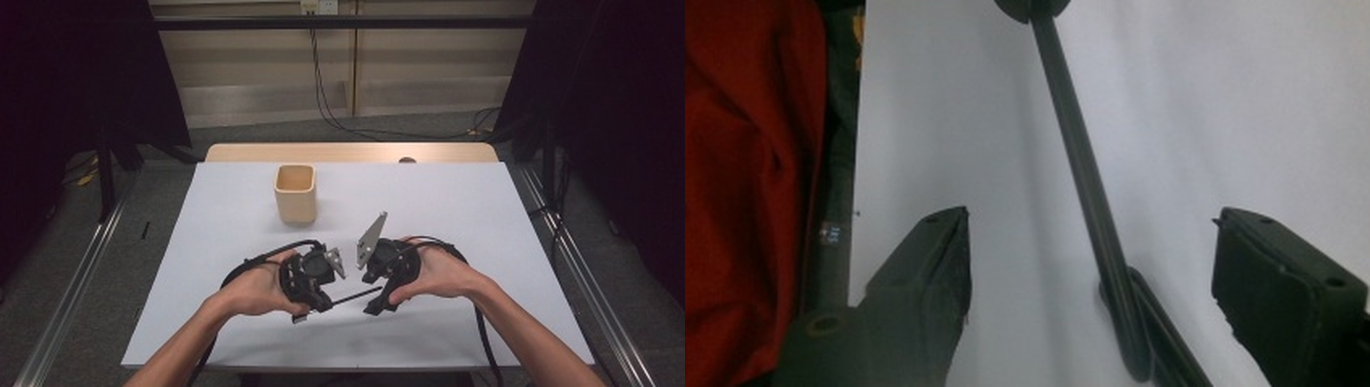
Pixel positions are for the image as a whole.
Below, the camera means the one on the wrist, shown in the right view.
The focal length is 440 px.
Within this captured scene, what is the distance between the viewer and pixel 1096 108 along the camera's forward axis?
170 millimetres

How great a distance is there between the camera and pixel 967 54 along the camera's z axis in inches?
7.24

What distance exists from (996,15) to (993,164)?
63mm

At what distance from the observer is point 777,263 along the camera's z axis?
23.5 cm

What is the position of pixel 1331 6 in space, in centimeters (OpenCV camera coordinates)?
(11.5, -7.1, 16.0)

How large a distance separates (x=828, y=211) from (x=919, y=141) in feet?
0.37

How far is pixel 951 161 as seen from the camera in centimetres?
17.7

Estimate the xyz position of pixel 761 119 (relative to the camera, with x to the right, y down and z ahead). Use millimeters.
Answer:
(-141, -40, 243)

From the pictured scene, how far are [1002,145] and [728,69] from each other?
0.19 m

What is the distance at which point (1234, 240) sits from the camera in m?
0.09

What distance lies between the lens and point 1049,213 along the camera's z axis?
16.7 cm

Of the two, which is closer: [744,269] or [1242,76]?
[1242,76]

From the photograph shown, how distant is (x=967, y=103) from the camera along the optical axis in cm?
18.0

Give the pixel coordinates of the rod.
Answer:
[1085, 181]

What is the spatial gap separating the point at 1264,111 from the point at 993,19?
0.372 feet

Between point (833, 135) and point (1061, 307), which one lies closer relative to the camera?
point (1061, 307)

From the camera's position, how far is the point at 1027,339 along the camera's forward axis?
16.0 cm
